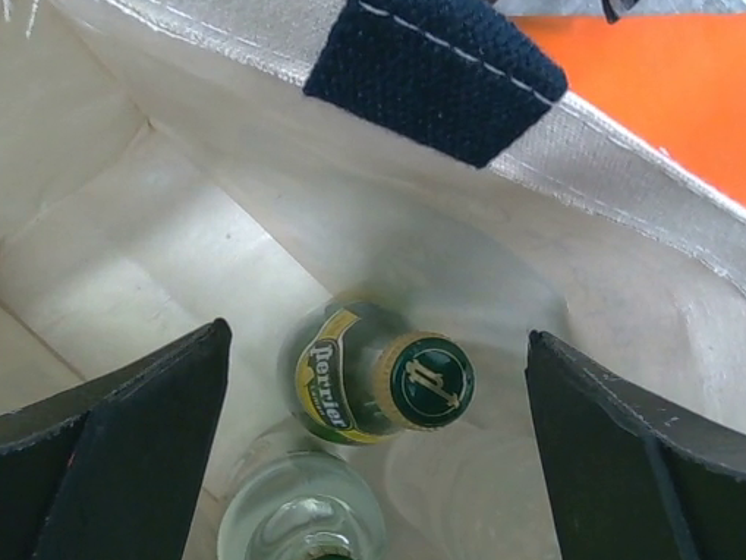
Could you estimate how far the orange cloth at (705, 85) is from the fingertips of the gripper?
(A) 37 centimeters
(B) 18 centimeters
Answer:
(A) 37 centimeters
Which direction and how far sideways to align the fingertips with the canvas bag at (142, 181)?
(A) 14 centimeters to the right
(B) 14 centimeters to the left
Answer:
(B) 14 centimeters to the left
How far forward until the jaws are level with the canvas bag at (142, 181)?
(A) 4 centimeters
(B) 15 centimeters
(C) 2 centimeters
(D) 7 centimeters
Answer:
(B) 15 centimeters
Left or right: where is the beverage at (302, 528) relative to the jaws?
(A) right
(B) left
Answer:
(B) left
fingertips to the green-capped bottle at (406, 367) under 3 centimeters?
(A) Yes
(B) No
Answer:
(A) Yes
